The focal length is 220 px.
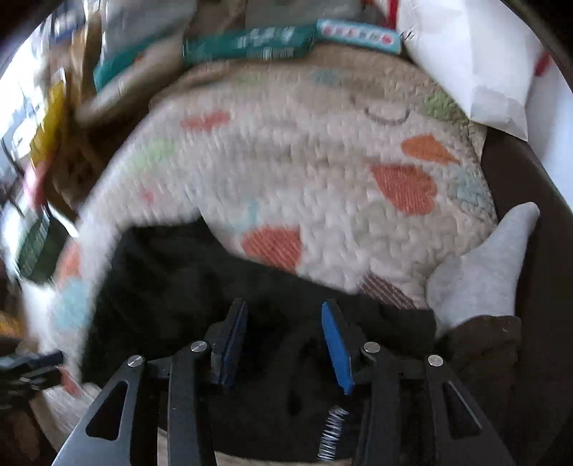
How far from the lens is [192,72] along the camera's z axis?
38.0cm

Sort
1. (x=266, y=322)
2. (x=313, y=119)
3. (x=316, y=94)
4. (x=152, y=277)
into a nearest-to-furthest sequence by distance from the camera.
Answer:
(x=266, y=322) < (x=152, y=277) < (x=313, y=119) < (x=316, y=94)

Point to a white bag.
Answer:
(472, 57)

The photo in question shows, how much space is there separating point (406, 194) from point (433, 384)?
0.746 ft

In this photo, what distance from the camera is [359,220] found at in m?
0.224

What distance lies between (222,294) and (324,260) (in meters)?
0.100

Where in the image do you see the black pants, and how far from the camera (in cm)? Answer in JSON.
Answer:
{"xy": [186, 280], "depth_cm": 17.1}

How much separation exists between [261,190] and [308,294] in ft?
0.466

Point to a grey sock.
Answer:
(483, 265)

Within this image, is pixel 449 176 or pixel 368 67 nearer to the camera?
pixel 449 176

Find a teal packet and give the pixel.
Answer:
(250, 43)

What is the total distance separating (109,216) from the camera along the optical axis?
236 mm

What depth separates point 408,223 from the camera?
0.698ft

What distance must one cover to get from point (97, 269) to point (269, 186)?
244mm

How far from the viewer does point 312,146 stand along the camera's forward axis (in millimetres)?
257

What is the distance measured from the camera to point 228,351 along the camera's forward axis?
0.074 metres

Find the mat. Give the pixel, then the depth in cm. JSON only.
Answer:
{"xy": [304, 161], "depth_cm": 25.9}

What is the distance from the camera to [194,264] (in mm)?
180

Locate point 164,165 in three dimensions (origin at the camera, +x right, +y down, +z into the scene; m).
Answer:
(-0.172, -0.117, 0.271)

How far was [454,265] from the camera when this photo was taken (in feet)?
0.567

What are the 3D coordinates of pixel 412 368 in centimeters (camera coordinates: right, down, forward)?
(4.7, 4.5, 6.2)

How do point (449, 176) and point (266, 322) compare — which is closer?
point (266, 322)
